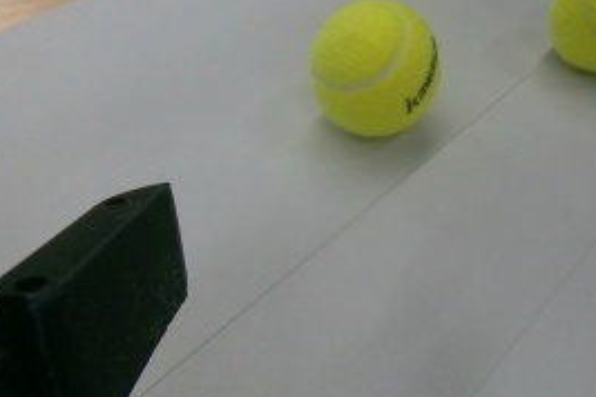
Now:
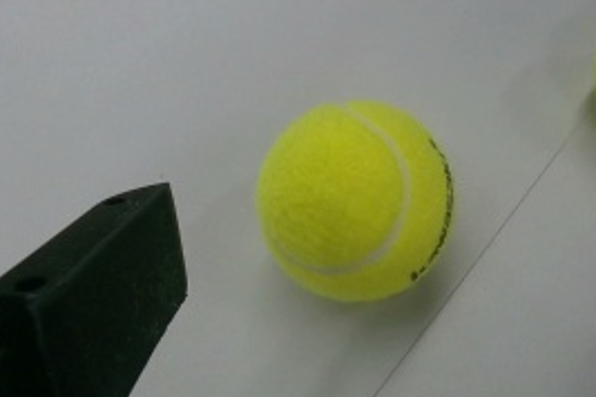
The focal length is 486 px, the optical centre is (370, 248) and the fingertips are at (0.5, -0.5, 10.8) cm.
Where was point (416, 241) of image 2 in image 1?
[411, 70]
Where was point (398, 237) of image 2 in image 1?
[398, 64]
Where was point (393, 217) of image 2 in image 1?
[396, 49]
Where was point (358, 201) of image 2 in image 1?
[375, 35]
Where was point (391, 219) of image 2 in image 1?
[395, 50]
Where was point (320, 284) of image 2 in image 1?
[346, 107]
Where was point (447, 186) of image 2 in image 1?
[433, 47]
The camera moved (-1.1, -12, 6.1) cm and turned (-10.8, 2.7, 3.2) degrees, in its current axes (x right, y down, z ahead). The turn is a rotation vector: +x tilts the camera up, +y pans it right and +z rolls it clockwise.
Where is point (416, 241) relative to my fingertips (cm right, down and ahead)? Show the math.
Same point in image 1: (411, 70)
Lens distortion: small
Corrected for the turn = (411, 70) rotated by (10.8, -2.7, -3.2) degrees = (377, -44)
Shift in y = -44 - 241 = -285 px
Pixels from centre = -44 - 248 = -292 px
Depth = (focal length * move down - pixels from centre * move ahead) / shift = (486 * (-12) - (-292) * 6.1) / (-285) = (-5832 - (-1781.2)) / (-285) = -4050.8 / (-285) = 14.2 cm
Right of the camera = (x - centre x) * depth / focal length = (416 - 370) * 14.2 / 486 = 1.3 cm
Down from the camera = (y - centre y) * depth / focal length = (241 - 248) * 14.2 / 486 = -0.2 cm
Offset = (right, down, depth) - fingertips = (1.3, -0.2, 14.2) - (0.5, -0.5, 10.8) = (0.8, 0.3, 3.4) cm
Is that point where the fingertips would close? no
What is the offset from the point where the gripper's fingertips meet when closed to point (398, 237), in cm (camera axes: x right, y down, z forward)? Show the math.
Same point in image 1: (398, 64)
Lens distortion: small
Corrected for the turn = (398, 64) rotated by (10.8, -2.7, -3.2) degrees = (363, -51)
Shift in y = -51 - 237 = -288 px
Pixels from centre = -51 - 248 = -299 px
Depth = (focal length * move down - pixels from centre * move ahead) / shift = (486 * (-12) - (-299) * 6.1) / (-288) = (-5832 - (-1823.9)) / (-288) = -4008.1 / (-288) = 13.9 cm
Right of the camera = (x - centre x) * depth / focal length = (398 - 370) * 13.9 / 486 = 0.8 cm
Down from the camera = (y - centre y) * depth / focal length = (237 - 248) * 13.9 / 486 = -0.3 cm
Offset = (right, down, depth) - fingertips = (0.8, -0.3, 13.9) - (0.5, -0.5, 10.8) = (0.3, 0.2, 3.1) cm
Is that point where the fingertips would close? no
